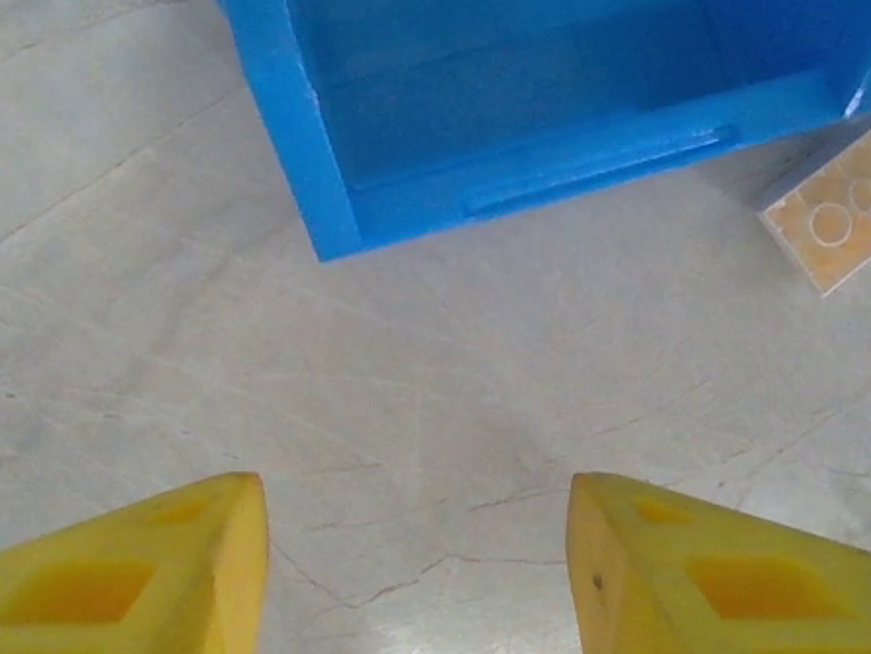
After mirroring the image top-to-bottom, is the beige lego at pixel [834, 220] on the right or left side? Return JSON. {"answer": "right"}
If this photo were mirrored left to right, would the beige lego at pixel [834, 220] end up on the left half? Return JSON. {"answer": "yes"}
